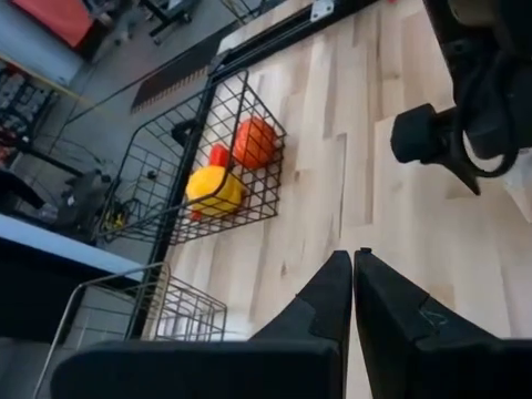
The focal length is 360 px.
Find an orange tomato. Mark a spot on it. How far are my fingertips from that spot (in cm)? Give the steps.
Where the fingertips would meet: at (352, 266), depth ≈ 11.0 cm
Orange tomato: at (255, 140), depth ≈ 55.2 cm
Forward = object depth − fingertip depth = 55.2 − 11.0 = 44.2 cm
Right of the fingertips ≈ -10.8 cm
Down from the fingertips ≈ -11.6 cm
Distance = √(forward² + right² + down²) = √(44.2² + (-10.8)² + (-11.6)²) = 47.0 cm
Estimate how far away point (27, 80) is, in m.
4.864
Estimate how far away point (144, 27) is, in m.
4.794
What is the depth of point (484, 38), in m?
0.246
